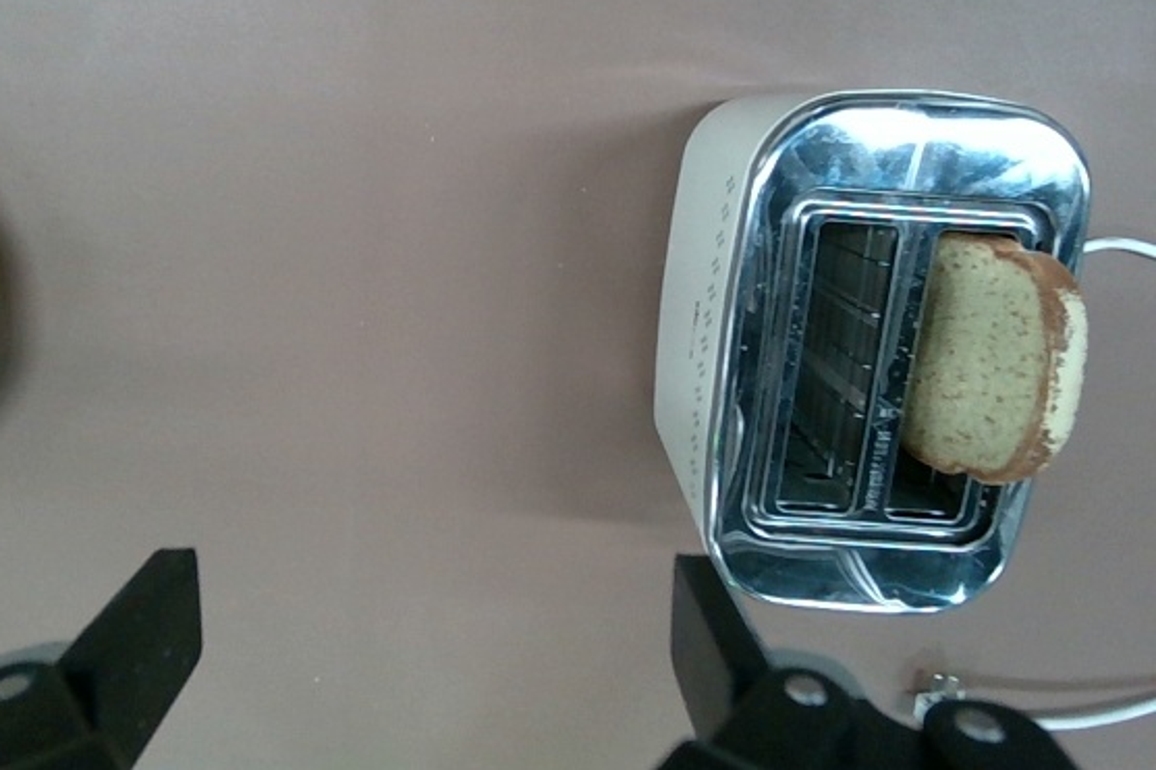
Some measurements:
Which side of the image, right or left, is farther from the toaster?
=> left
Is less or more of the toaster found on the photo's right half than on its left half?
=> more
